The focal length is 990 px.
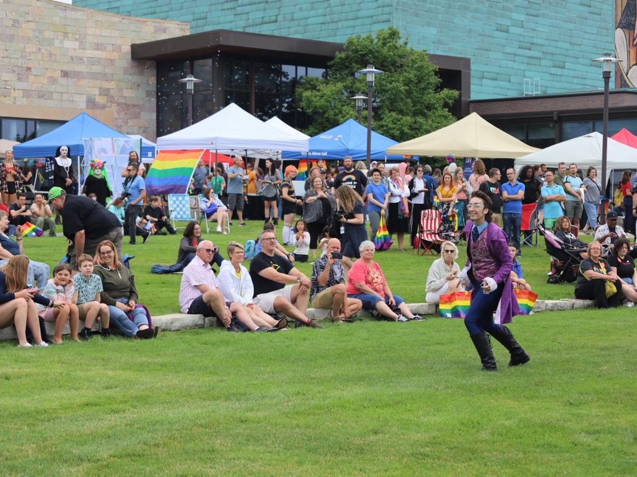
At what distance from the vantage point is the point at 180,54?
41.5 m

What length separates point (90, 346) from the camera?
10691 mm

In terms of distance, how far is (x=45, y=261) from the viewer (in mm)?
16746

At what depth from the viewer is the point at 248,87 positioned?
41.6 metres

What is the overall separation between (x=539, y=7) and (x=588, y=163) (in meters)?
33.4

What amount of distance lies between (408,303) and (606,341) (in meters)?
3.49

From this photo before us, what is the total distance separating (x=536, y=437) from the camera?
22.4ft

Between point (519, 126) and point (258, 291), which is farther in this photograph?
point (519, 126)

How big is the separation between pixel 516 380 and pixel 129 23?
121 ft

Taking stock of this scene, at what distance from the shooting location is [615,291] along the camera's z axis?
15.0 meters

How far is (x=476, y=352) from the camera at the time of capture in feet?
34.4

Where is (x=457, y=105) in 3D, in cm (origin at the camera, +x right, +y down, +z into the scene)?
(662, -633, 4732)

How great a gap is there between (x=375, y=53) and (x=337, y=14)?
27.0ft

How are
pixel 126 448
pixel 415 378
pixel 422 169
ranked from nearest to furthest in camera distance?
pixel 126 448, pixel 415 378, pixel 422 169

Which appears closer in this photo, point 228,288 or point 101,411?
point 101,411

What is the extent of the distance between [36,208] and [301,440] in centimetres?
1512

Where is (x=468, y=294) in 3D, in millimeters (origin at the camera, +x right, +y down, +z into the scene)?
(2090, 784, 13806)

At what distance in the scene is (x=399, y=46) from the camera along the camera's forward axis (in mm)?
42024

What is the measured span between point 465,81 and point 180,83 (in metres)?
13.9

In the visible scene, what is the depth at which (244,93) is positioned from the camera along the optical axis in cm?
4155

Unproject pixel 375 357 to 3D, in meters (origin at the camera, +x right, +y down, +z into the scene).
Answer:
(0.59, 1.23, 10.22)

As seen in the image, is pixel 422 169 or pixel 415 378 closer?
pixel 415 378

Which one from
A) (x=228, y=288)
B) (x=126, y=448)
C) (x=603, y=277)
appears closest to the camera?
(x=126, y=448)
